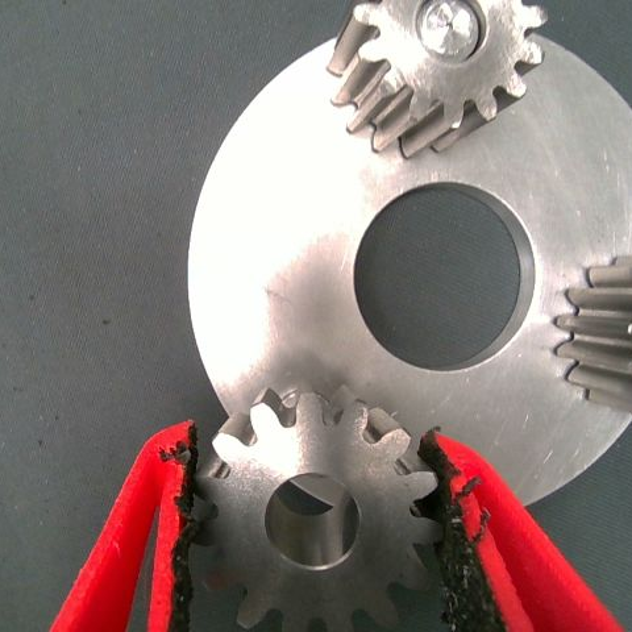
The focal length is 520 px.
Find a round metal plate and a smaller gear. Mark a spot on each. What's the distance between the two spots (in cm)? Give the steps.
Round metal plate: at (569, 170), depth ≈ 13.7 cm
Smaller gear: at (619, 348), depth ≈ 12.1 cm
Offset across the image ≈ 4.7 cm
Depth offset = 13.7 − 12.1 = 1.6 cm
Straight-line distance = √(offset across the image² + depth offset²) = √(4.7² + 1.6²) = 5.0 cm
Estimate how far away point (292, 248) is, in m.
0.134
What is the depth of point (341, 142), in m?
0.133
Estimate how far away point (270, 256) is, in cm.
13.3
